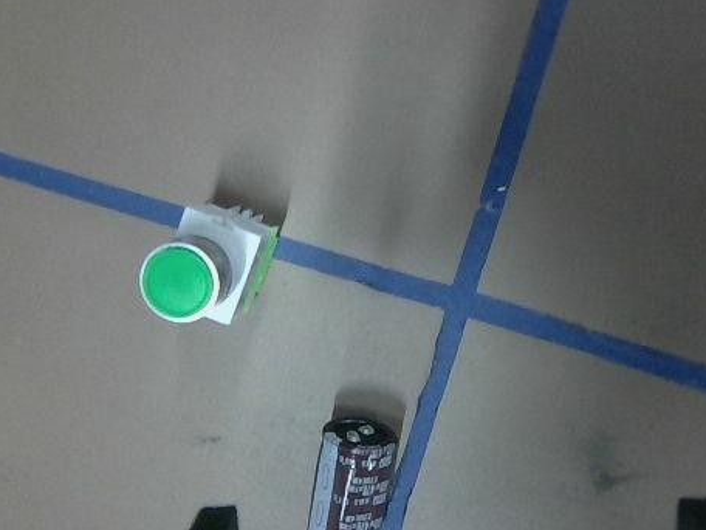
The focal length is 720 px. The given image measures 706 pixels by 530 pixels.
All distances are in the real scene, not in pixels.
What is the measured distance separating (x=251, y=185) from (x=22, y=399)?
0.475ft

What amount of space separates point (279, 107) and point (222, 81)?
25mm

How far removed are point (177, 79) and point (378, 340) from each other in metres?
0.134

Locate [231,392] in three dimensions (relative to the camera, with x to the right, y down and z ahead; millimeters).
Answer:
(-52, 55, 314)

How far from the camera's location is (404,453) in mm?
307

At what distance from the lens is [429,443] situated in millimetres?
305

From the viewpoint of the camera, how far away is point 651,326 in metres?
0.281

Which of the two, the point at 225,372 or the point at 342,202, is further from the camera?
the point at 225,372

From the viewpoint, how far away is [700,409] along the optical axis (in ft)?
0.931

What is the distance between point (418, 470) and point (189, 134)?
0.171 meters

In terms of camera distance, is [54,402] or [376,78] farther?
[54,402]

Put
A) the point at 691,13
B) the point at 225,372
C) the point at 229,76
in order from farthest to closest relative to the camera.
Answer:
1. the point at 225,372
2. the point at 229,76
3. the point at 691,13

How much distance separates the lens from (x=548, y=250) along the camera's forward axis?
0.281 m

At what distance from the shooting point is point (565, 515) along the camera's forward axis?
0.987 ft

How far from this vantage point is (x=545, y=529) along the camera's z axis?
11.95 inches

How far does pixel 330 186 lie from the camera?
29.1 centimetres

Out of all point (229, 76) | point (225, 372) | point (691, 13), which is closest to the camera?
point (691, 13)

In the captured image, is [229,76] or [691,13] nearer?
[691,13]

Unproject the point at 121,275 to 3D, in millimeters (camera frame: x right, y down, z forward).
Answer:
(-98, 4, 312)

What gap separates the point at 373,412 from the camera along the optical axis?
0.306 metres

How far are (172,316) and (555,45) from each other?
0.563 ft

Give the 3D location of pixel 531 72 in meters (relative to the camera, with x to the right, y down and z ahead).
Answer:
(0.068, -0.074, 0.270)

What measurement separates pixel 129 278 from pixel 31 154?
65mm
